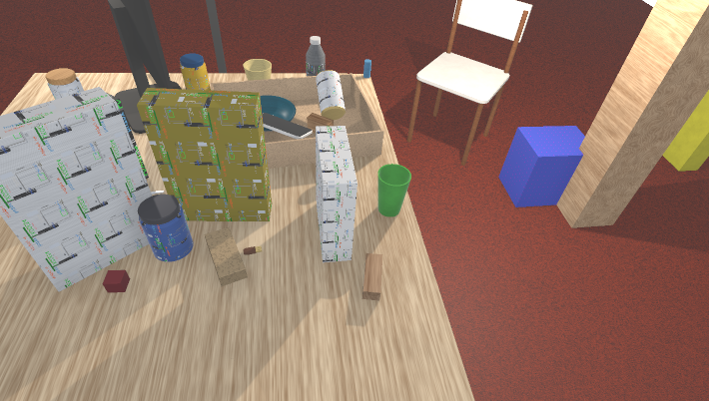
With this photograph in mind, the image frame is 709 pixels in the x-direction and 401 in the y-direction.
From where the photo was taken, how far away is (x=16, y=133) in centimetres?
60.0

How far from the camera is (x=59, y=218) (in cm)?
70.7

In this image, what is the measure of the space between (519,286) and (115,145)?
5.755 ft

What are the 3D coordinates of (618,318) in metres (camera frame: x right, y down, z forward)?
(1.181, 0.529, 1.835)

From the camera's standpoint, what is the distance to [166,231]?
0.776 meters

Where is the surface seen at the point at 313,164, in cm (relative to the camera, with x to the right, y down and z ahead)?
(-10.3, -9.2, 107.2)

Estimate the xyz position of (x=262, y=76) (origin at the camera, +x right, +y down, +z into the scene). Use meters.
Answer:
(-0.267, -0.362, 1.248)

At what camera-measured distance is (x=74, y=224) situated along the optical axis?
0.731m

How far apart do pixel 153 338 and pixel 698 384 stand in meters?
2.009

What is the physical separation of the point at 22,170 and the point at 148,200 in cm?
19.1

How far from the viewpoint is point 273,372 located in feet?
2.272

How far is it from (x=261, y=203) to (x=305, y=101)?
1.621ft

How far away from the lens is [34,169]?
64.0 cm

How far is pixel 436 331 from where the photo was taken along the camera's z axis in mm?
757

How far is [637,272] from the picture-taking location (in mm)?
2027

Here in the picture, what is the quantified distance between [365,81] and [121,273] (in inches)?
36.31

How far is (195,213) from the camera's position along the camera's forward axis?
35.43 inches

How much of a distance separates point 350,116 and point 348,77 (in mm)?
128
